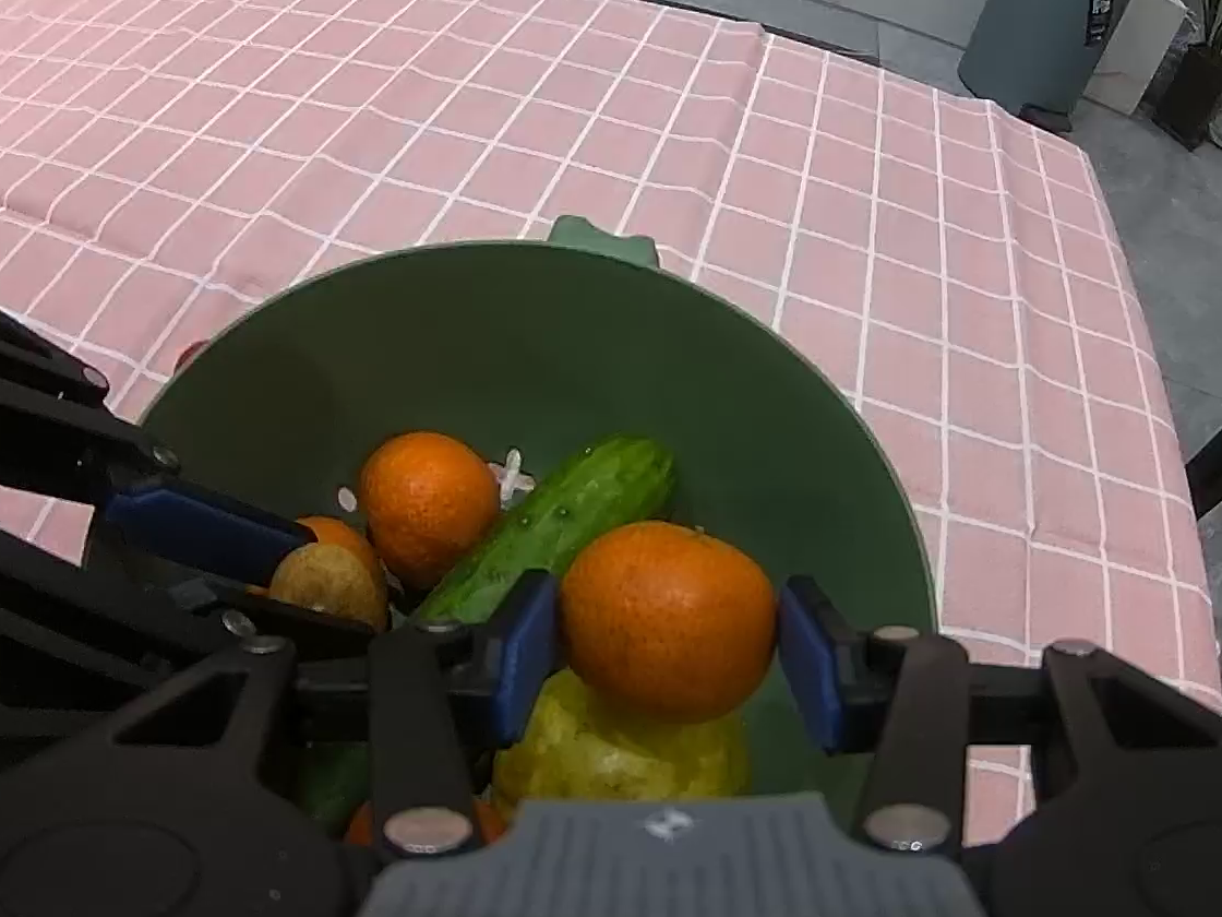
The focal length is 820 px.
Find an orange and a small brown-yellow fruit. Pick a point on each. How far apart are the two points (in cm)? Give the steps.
Orange: at (667, 612), depth ≈ 12.8 cm
Small brown-yellow fruit: at (327, 579), depth ≈ 16.9 cm
Difference in the image plane ≈ 7.6 cm
Depth difference = 16.9 − 12.8 = 4.1 cm
Distance = √(difference in the image plane² + depth difference²) = √(7.6² + 4.1²) = 8.6 cm
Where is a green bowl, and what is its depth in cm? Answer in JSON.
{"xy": [527, 347], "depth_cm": 23.7}
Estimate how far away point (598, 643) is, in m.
0.130
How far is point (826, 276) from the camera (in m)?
0.365
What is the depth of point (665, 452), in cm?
24.0
